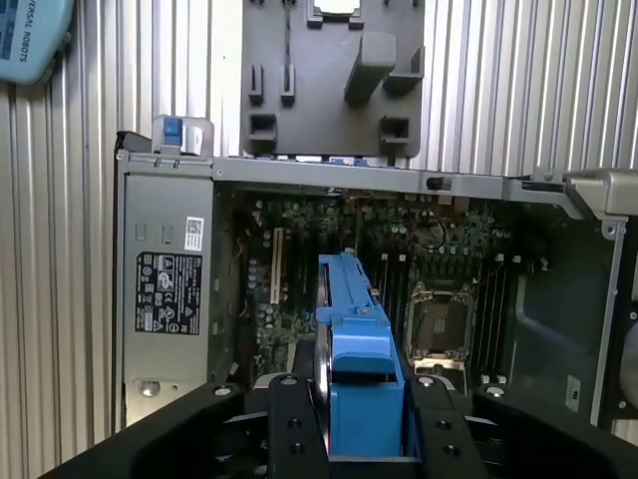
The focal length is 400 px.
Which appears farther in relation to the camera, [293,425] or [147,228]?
[147,228]

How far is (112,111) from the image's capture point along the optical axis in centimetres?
45.2

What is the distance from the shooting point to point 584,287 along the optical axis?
13.86 inches

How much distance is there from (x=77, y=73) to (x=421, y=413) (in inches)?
20.43

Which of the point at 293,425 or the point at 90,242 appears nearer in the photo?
the point at 293,425

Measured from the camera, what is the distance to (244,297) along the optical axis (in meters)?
0.45

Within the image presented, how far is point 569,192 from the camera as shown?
0.32 meters

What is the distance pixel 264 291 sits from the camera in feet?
1.48

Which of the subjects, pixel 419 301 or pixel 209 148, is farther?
pixel 419 301

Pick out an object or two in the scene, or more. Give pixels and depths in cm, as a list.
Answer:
- disk (358,329): 12.6 cm

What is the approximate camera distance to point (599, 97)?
1.547 ft

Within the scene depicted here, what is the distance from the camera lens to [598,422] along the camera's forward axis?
1.081 ft

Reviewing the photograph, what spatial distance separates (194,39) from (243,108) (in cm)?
9.6

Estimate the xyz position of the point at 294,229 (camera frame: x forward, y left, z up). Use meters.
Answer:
(0.449, 0.029, 0.017)

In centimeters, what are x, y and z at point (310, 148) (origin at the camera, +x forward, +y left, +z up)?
(45.9, 1.1, 11.2)

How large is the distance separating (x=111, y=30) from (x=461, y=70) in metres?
0.41

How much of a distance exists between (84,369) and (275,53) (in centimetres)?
44.3

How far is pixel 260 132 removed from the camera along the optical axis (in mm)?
441
